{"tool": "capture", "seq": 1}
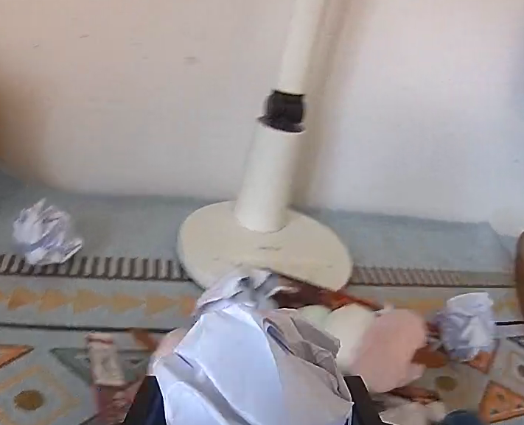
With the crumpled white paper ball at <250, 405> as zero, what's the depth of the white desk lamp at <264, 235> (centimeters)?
33.0cm.

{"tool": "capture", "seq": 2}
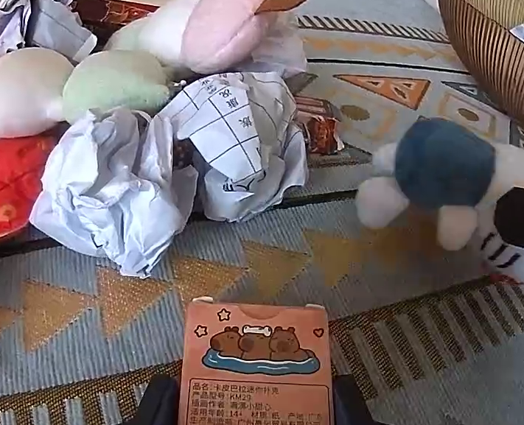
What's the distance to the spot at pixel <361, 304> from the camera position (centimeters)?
16.1cm.

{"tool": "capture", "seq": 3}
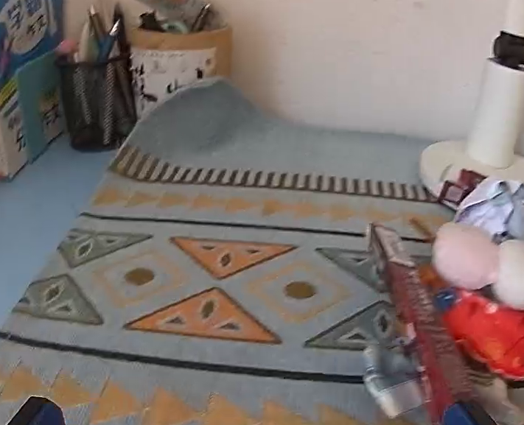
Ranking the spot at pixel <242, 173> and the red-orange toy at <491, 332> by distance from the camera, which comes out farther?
The spot at pixel <242, 173>.

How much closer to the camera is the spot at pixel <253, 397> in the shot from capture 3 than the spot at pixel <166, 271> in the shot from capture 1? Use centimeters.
17.1cm.

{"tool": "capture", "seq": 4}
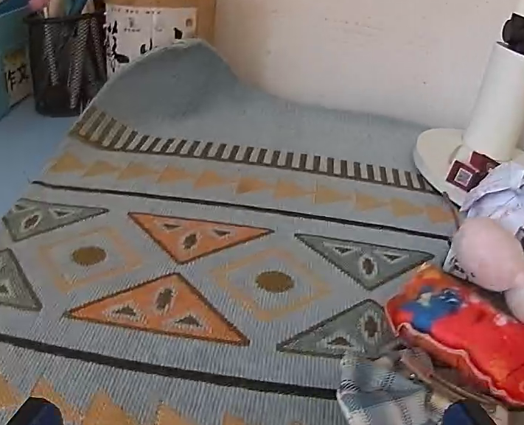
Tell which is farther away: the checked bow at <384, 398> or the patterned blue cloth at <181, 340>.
The patterned blue cloth.

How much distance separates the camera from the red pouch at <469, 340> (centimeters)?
18.1cm.

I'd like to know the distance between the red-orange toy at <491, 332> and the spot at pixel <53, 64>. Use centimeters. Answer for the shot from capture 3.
47.3cm.

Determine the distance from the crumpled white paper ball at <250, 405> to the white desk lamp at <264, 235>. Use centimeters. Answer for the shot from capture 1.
33.1cm.

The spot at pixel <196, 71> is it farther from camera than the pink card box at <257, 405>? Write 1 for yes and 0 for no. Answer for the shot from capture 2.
1

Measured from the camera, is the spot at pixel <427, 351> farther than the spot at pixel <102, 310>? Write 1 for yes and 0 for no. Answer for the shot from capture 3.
0

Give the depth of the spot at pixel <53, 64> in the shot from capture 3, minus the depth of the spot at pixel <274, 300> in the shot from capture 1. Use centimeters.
13.8cm.

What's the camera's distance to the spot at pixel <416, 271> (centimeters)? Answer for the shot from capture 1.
46.1cm.

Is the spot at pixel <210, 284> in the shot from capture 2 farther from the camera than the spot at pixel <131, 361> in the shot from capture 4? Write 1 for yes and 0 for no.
0

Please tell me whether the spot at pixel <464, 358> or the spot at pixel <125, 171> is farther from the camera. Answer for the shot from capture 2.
The spot at pixel <464, 358>.

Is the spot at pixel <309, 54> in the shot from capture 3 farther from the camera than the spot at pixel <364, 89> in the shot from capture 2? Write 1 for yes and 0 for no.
1

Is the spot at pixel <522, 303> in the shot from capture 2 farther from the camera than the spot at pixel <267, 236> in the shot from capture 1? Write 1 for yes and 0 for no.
0

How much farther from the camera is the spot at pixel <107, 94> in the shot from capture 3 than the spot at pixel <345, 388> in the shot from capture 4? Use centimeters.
27.6cm.

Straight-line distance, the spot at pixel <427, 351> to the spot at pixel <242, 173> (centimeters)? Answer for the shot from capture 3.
25.5cm.

